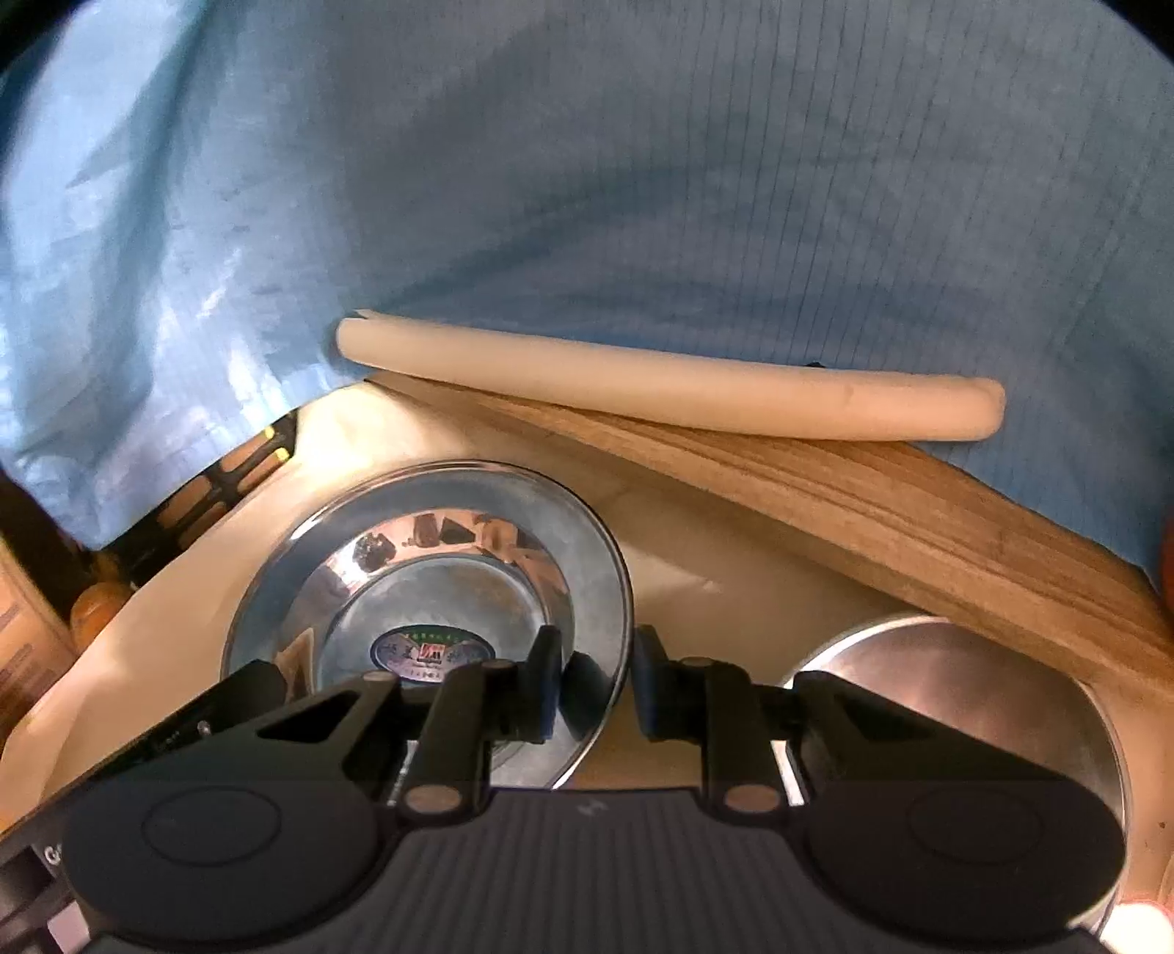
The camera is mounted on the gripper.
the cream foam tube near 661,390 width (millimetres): 20
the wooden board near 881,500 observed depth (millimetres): 131
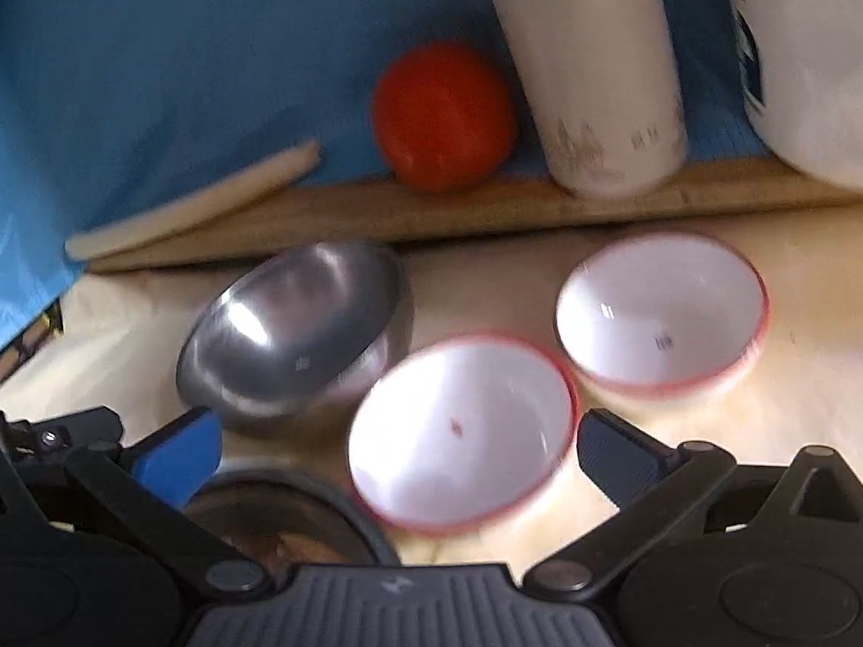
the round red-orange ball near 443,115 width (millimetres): 67
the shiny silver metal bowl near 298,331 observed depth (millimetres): 287
